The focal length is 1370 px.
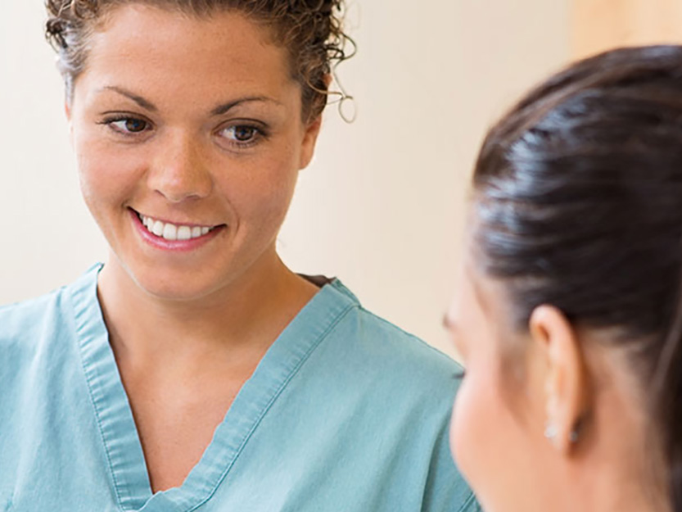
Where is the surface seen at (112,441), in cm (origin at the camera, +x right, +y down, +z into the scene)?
(-21, 17, 125)

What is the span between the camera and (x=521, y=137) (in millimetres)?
771

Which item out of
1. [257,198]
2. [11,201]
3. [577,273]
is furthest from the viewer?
[11,201]

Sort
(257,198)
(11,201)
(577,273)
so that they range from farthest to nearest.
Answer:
1. (11,201)
2. (257,198)
3. (577,273)

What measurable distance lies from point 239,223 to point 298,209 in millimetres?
1434

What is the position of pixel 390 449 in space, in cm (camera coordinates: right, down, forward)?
(4, 17, 120)

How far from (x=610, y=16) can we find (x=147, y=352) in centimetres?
140

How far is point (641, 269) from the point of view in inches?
27.0

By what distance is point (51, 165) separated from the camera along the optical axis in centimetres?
240

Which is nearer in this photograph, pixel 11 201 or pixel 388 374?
pixel 388 374

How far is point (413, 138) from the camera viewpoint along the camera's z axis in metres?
2.62

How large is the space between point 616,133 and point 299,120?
54 centimetres

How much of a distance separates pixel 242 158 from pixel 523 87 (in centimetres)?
159

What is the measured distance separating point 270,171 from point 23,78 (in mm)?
1318

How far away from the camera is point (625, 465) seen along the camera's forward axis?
2.41ft

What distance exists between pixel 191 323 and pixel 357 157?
1.35m

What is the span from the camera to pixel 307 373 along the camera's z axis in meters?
1.27

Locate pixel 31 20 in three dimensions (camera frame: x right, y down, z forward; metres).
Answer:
(-0.53, -0.41, 2.38)

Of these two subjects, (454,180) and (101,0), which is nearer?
(101,0)

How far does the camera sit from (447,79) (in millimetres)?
2635

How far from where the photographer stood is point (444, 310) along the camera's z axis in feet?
8.76

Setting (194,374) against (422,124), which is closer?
(194,374)

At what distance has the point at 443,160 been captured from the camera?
104 inches
